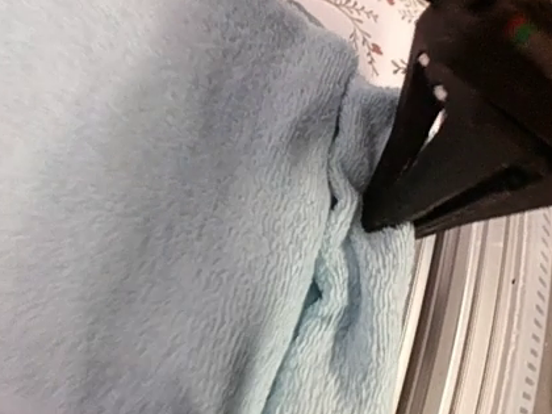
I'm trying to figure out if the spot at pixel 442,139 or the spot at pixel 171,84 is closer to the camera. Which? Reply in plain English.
The spot at pixel 442,139 sits closer.
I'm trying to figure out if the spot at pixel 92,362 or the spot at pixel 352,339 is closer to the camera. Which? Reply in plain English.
The spot at pixel 92,362 sits closer.
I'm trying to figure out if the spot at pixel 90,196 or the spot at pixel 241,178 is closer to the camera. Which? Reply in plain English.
The spot at pixel 90,196 sits closer.
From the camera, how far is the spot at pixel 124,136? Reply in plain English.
That's 12.7 centimeters.
